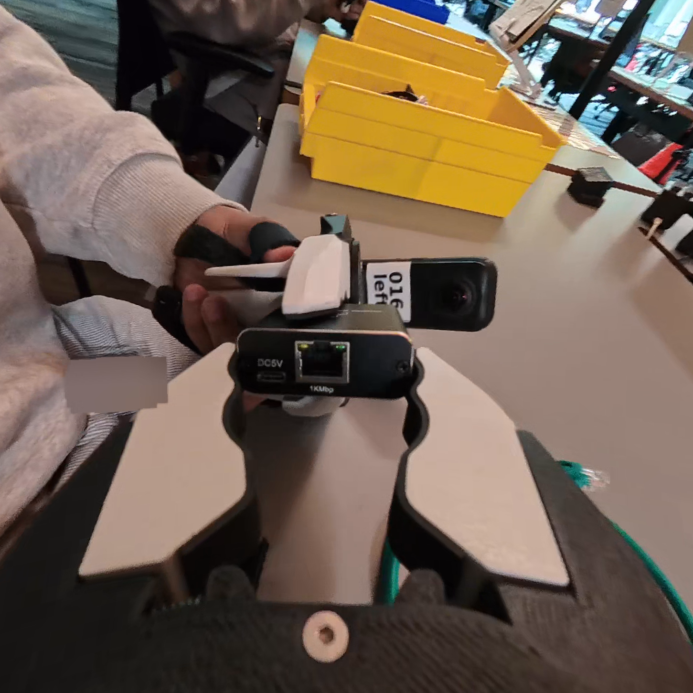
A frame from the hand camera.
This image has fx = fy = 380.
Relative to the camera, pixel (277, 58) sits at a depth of 93 centimeters.
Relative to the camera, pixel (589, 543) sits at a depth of 7 centimeters.
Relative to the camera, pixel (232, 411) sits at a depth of 10 centimeters.
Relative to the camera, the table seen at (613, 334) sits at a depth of 41 centimeters.
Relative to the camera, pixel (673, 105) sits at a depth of 201 centimeters.
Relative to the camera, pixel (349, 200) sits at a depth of 46 centimeters.
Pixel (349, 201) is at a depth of 46 centimeters.
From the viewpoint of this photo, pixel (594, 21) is 362 centimeters away.
